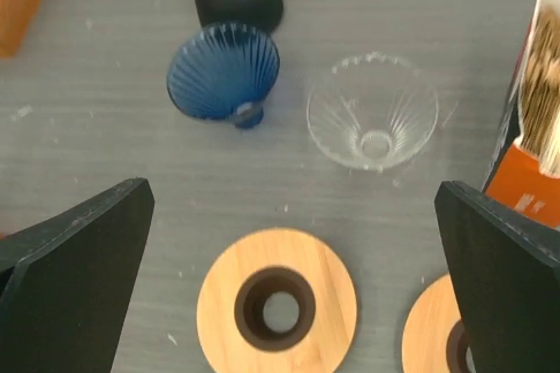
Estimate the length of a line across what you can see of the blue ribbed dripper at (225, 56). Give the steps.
Real size ≈ 8.5 cm
Edge pixels: (213, 119), (233, 22)
Size in pixels = √((233 − 213)² + (119 − 22)²) = 99 px
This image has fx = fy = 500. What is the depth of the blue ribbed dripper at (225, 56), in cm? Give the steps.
Distance from the camera = focal length × real size ÷ size in pixels = 500 × 8.5 ÷ 99 = 42.9 cm
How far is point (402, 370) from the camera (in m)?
0.356
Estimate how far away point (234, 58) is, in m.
0.440
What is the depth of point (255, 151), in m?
0.456
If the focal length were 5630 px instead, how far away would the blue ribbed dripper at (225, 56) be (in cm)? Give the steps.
Distance from the camera = focal length × real size ÷ size in pixels = 5630 × 8.5 ÷ 99 = 483.4 cm
